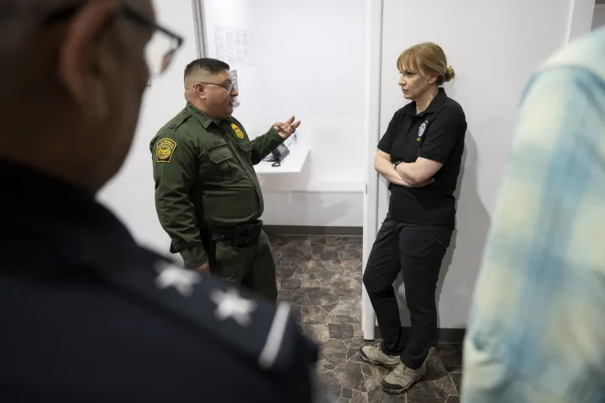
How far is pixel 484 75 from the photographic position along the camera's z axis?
6.49 ft

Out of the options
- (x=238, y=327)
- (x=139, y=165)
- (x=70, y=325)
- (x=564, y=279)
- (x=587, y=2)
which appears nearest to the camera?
(x=70, y=325)

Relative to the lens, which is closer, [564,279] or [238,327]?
[238,327]

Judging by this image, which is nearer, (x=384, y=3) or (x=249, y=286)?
(x=384, y=3)

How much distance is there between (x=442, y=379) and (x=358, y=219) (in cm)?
196

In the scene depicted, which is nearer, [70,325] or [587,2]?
[70,325]

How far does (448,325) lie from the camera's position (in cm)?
242

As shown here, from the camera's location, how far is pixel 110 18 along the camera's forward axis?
1.15ft

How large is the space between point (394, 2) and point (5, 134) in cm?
191

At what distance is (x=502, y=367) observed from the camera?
1.73 feet

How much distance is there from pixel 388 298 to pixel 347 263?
134 centimetres

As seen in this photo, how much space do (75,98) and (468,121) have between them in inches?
78.2

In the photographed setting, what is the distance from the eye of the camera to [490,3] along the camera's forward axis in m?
1.90

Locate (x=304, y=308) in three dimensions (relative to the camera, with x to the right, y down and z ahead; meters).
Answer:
(0.01, 0.72, 2.88)

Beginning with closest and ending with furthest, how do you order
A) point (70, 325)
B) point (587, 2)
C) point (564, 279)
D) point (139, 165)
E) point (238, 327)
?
point (70, 325)
point (238, 327)
point (564, 279)
point (587, 2)
point (139, 165)

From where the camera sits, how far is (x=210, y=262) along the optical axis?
6.87ft

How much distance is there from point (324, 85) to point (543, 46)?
2013 millimetres

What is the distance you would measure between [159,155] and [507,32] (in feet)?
5.37

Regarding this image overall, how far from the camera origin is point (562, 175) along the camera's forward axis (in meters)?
0.49

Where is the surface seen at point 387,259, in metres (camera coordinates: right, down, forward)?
(0.42, 0.29, 2.09)

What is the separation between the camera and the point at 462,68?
1.97 m

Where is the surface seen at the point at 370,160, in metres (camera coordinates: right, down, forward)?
(0.34, -0.21, 2.16)

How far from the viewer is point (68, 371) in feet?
0.94
